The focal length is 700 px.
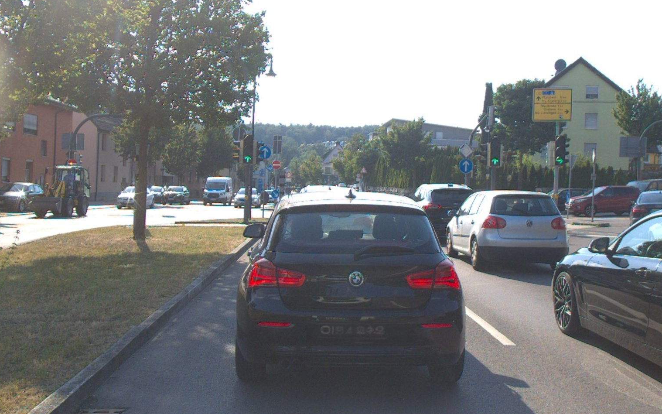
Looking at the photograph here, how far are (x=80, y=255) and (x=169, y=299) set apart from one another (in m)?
5.81

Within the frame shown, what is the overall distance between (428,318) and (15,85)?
193 inches

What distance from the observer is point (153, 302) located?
8.39 meters

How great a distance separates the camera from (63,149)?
4493cm

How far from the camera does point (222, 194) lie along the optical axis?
6164 centimetres

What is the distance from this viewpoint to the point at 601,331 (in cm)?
723

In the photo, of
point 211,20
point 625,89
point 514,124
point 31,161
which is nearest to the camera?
point 211,20

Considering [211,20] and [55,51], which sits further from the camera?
[211,20]

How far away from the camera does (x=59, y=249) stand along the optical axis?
1493cm

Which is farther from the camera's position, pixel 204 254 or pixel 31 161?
pixel 31 161

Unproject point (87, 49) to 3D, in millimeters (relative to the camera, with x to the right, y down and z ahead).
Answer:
(-2515, -1545, 7199)

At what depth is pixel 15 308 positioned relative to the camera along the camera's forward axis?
24.9 feet

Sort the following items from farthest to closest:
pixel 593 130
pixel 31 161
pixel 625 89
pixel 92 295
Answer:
pixel 593 130
pixel 625 89
pixel 31 161
pixel 92 295

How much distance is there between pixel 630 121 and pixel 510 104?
41.2 ft

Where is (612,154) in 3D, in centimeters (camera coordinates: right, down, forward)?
(2736, -485, 6851)

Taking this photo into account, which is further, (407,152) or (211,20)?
(407,152)

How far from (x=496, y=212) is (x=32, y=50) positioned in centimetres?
888

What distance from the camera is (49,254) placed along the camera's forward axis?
13708mm

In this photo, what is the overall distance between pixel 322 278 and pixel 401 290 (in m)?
0.55

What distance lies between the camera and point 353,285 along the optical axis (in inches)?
191

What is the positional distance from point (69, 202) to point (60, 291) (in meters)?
25.4

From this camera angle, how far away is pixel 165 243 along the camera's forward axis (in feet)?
55.4

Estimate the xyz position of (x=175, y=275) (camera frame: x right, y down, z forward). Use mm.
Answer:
(-2412, 1004, 10898)
